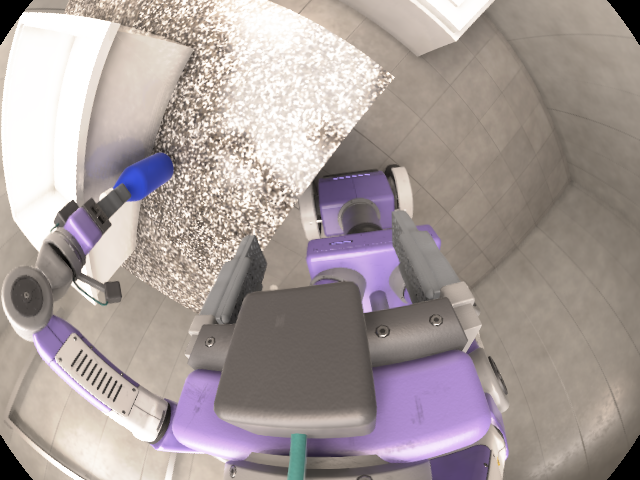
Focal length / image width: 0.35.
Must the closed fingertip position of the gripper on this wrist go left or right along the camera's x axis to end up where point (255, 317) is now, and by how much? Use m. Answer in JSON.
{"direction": "left", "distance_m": 0.019}

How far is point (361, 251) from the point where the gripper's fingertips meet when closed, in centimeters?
43.1

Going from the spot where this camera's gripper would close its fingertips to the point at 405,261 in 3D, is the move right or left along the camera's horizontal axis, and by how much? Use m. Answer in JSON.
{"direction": "right", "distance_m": 0.046}

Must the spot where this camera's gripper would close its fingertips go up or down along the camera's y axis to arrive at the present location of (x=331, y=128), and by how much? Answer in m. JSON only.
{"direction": "up", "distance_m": 0.194}

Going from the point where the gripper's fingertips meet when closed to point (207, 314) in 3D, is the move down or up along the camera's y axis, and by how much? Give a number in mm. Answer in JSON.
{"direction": "down", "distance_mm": 36}

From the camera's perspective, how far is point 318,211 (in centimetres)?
117.1

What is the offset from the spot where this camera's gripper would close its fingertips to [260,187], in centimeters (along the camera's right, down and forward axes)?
(-12.0, -10.2, 26.5)

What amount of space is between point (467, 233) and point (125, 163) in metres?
1.913

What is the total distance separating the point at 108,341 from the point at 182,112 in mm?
1649

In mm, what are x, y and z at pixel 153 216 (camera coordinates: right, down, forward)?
(-419, -59, 459)

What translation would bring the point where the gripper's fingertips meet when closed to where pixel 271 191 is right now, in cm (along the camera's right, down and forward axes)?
(-9.9, -9.5, 27.0)

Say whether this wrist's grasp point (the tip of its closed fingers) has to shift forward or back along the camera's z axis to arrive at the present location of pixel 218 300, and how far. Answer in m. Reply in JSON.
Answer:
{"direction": "back", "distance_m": 0.055}

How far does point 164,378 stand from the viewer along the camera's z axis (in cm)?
108.3

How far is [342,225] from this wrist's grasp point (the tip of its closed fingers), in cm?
87.1

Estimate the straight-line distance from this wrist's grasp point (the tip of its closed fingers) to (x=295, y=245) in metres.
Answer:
1.417

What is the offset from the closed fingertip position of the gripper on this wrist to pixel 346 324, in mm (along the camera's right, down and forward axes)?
(2, 18, -114)

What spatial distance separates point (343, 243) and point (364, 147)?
0.804 meters

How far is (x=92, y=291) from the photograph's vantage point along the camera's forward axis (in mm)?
317

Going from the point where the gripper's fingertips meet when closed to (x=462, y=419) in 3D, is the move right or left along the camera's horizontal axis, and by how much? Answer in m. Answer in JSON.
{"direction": "right", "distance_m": 0.031}

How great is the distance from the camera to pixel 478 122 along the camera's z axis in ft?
3.372
